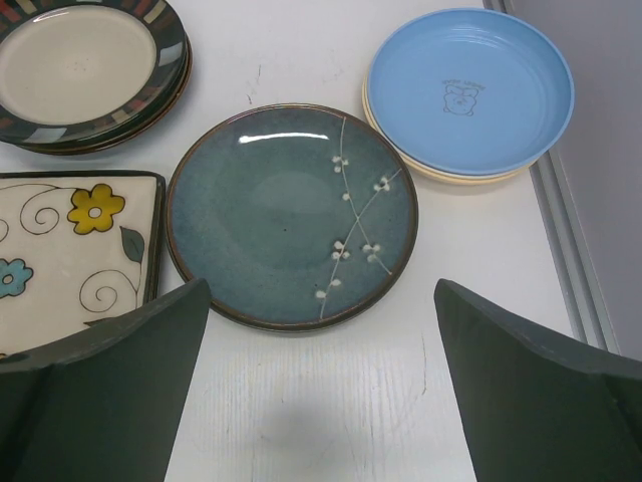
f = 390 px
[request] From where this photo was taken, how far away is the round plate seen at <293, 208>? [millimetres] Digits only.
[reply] 361
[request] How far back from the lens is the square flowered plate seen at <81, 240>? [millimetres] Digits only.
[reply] 347
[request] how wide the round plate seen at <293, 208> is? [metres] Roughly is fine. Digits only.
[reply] 0.21
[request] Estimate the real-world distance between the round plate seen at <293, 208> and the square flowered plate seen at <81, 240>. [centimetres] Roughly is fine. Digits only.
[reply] 19
